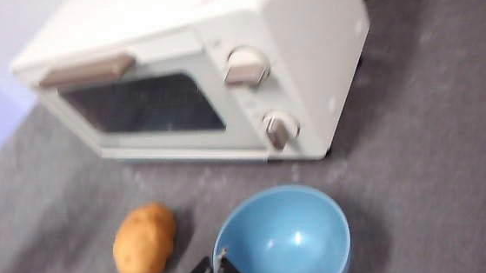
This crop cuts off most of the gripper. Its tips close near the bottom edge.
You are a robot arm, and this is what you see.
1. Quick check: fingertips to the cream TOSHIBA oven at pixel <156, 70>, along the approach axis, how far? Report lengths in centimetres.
About 28.3 centimetres.
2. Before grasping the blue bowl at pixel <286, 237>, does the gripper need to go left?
No
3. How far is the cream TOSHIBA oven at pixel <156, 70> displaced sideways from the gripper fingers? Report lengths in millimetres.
My estimate is 55 millimetres to the left.
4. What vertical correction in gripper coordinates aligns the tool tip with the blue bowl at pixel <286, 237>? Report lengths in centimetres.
Move the gripper 11.1 centimetres down.
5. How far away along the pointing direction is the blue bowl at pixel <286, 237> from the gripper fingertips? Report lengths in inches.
Still 9.0 inches.
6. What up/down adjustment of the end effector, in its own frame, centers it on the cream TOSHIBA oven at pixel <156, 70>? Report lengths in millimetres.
It's 43 millimetres up.
